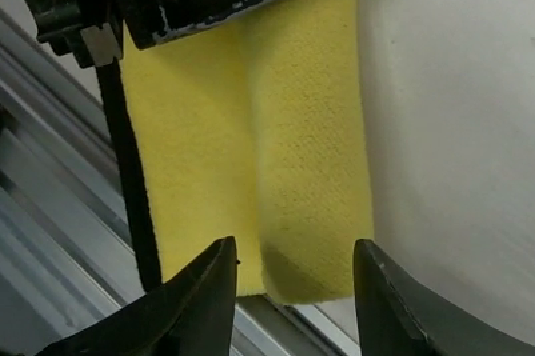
Input: Distance the end effector must still advance to come level with the yellow cloth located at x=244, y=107?
Output: 63 millimeters.
Input: Operator check: the yellow cloth left or right of TCP?
Output: From what I can see, left.
